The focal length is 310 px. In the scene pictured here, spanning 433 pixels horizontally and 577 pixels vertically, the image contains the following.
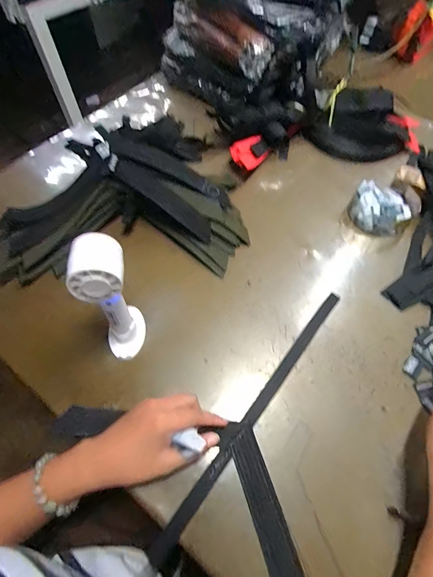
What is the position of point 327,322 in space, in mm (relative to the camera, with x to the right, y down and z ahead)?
(152, 47, 419)

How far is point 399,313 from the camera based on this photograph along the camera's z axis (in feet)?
1.40

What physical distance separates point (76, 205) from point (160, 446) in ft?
1.22

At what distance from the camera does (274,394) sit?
0.37 metres

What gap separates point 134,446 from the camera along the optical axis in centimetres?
30.0

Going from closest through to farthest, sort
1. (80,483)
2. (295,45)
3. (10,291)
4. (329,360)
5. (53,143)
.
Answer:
(80,483)
(329,360)
(10,291)
(295,45)
(53,143)

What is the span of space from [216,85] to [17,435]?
71.6 cm

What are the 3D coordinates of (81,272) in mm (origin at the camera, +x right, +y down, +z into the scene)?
(-122, -14, 278)

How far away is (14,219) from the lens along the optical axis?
472 mm

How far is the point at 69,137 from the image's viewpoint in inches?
24.57

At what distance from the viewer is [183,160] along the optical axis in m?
0.57

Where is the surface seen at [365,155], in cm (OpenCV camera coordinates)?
(29.1, -25.8, 59.6)

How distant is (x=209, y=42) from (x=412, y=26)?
20.52 inches

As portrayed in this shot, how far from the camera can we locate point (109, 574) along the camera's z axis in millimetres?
337

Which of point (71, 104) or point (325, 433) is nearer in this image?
point (325, 433)

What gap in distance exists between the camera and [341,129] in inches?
23.17

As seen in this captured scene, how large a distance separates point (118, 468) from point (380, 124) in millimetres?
701

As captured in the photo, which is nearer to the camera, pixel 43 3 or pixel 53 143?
pixel 53 143

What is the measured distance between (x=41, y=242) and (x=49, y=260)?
0.03 meters

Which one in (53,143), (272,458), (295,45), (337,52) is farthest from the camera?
(337,52)

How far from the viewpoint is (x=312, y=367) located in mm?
387

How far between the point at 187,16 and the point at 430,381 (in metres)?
0.78
